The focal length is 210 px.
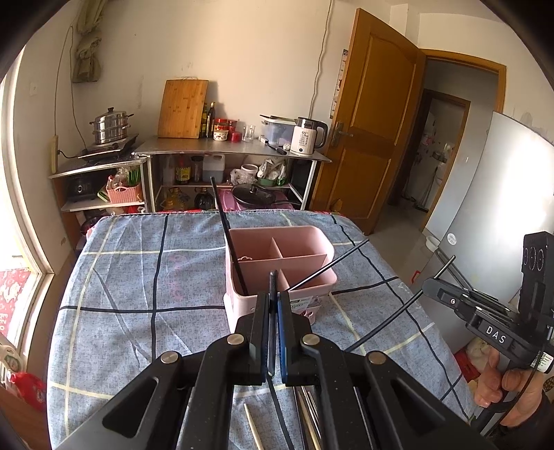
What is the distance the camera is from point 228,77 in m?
1.148

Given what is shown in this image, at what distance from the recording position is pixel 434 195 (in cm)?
303.3

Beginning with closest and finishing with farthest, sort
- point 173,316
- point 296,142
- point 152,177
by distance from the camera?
point 173,316, point 152,177, point 296,142

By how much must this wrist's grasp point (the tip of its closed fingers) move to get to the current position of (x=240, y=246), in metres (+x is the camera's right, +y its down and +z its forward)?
(-0.049, -0.029, 0.173)

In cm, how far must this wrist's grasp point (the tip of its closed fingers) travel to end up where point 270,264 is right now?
15.8

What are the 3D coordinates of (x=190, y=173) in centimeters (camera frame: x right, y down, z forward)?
(-60.6, -50.0, 139.8)

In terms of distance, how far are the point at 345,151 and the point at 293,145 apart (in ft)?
1.424

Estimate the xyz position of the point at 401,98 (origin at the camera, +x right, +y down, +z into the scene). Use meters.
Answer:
(1.008, -1.145, 1.175)

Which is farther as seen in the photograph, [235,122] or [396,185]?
[396,185]

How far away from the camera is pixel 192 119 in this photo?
1207mm

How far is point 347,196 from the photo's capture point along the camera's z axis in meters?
1.664

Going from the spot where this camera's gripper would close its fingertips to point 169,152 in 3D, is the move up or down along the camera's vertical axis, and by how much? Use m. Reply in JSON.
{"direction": "up", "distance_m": 0.520}

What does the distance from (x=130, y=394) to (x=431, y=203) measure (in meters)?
4.345

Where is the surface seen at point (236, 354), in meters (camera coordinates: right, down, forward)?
(-0.015, 0.044, 0.074)

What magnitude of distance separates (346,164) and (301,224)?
3.670 feet

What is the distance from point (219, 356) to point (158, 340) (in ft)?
0.903

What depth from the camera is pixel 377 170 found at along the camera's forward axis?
1.569 meters

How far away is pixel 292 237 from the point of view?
0.332m

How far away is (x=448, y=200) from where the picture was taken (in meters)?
2.007

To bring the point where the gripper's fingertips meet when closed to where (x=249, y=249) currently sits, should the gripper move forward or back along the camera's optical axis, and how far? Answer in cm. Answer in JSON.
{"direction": "forward", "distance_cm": 18.3}

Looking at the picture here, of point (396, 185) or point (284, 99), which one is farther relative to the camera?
point (396, 185)

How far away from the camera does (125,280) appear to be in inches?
13.12

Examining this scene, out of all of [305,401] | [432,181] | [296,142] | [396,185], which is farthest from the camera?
[432,181]

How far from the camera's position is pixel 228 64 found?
1083 millimetres

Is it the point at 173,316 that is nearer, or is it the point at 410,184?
the point at 173,316

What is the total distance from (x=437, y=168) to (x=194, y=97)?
3.957 metres

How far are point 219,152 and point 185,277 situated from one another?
0.905 m
